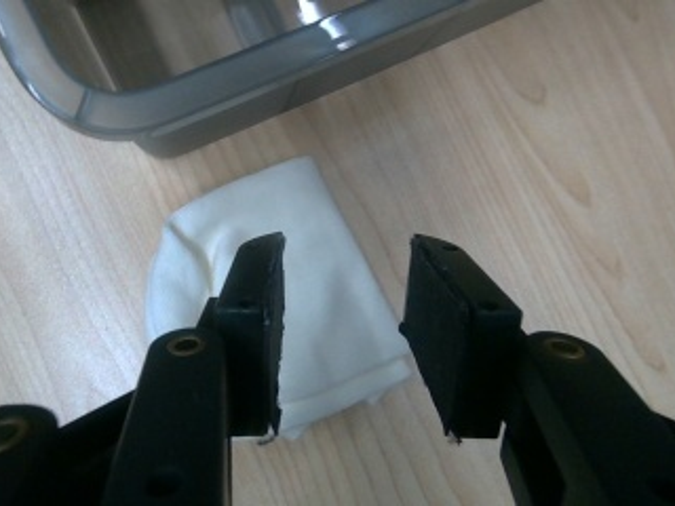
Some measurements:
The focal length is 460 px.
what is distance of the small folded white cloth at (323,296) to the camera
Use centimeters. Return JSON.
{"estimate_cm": 16.6}
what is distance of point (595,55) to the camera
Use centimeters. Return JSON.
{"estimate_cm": 22.1}
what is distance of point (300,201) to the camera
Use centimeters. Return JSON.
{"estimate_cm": 17.0}
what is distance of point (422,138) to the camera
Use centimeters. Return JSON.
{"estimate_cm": 20.0}
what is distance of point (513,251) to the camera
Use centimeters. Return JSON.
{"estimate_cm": 20.8}
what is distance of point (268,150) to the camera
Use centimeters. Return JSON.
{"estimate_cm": 18.4}
